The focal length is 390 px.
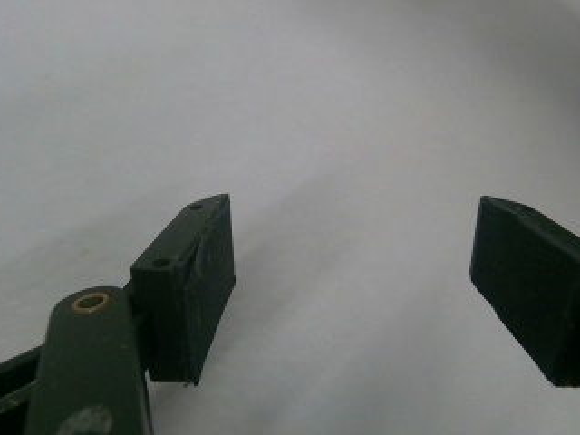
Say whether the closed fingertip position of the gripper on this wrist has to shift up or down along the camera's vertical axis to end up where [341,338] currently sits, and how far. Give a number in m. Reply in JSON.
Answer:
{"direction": "down", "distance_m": 0.036}

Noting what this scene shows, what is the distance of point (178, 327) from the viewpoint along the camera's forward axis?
7.0cm

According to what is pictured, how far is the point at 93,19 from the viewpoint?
6.21 inches

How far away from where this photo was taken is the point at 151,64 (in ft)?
0.52

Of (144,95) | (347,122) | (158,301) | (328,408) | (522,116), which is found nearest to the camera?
(158,301)

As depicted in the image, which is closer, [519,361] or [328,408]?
[328,408]

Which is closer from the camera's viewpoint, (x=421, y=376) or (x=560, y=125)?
(x=421, y=376)

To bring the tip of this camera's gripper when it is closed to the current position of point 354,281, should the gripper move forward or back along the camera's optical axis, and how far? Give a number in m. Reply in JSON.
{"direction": "forward", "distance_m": 0.036}

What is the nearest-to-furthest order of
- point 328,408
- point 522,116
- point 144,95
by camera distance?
point 328,408
point 144,95
point 522,116

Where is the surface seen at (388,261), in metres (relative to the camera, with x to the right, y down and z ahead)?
(0.040, 0.018, 0.156)

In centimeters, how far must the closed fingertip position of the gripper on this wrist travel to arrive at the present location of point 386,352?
5.5

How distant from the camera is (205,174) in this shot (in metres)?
0.15

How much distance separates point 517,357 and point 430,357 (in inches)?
1.69

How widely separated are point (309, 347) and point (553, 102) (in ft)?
0.74

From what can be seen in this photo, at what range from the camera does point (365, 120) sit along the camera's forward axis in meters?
0.18

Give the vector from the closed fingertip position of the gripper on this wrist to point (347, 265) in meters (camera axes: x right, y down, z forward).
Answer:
(0.005, 0.012, 0.038)

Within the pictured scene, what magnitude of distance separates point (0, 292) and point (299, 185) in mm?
101

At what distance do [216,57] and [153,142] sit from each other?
51mm

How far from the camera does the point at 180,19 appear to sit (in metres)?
0.17

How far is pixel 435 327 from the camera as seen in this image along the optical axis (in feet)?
0.49

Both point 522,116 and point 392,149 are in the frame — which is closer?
point 392,149

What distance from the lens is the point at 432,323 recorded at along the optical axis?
151 millimetres

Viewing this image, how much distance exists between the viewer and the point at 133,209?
0.438ft

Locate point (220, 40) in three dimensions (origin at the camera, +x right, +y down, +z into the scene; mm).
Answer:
(-30, -78, 174)

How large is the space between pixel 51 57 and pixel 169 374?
13.1 centimetres

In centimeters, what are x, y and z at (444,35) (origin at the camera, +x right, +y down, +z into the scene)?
(9.4, -11.0, 23.0)

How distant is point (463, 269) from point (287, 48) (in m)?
0.13
